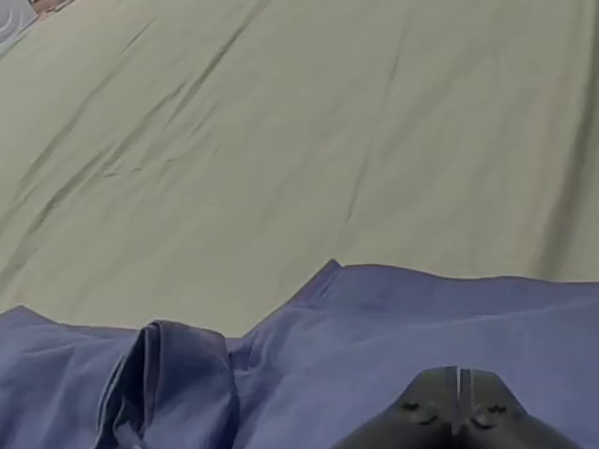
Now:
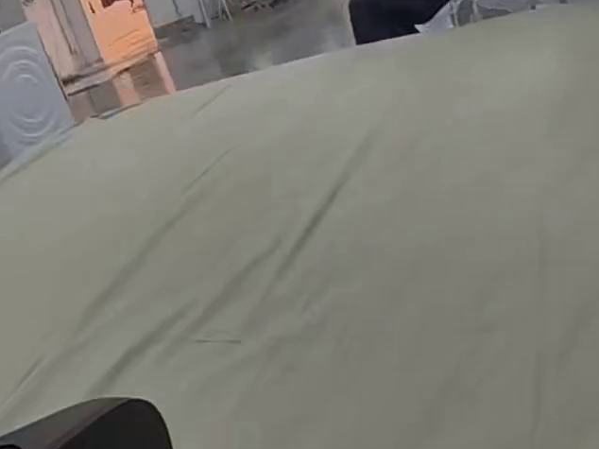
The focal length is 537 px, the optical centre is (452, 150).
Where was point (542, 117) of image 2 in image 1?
out of view
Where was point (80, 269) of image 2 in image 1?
[27, 141]
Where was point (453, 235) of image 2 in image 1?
[324, 56]
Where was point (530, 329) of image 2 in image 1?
[366, 127]
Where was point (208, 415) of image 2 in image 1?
[108, 230]
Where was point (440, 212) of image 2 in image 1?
[319, 38]
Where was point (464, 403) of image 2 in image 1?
[298, 191]
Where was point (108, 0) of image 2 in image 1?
out of view
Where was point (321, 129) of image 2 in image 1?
out of view
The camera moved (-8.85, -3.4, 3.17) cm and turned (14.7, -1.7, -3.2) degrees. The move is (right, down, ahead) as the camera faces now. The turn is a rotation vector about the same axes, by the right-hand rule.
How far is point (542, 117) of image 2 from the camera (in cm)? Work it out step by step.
Same point in image 1: out of view, so can't triangulate
Depth ≈ 54.0 cm
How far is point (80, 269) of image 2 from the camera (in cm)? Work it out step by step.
Same point in image 1: (27, 141)
Lens distortion: too large to triangulate
Depth ≈ 46.7 cm
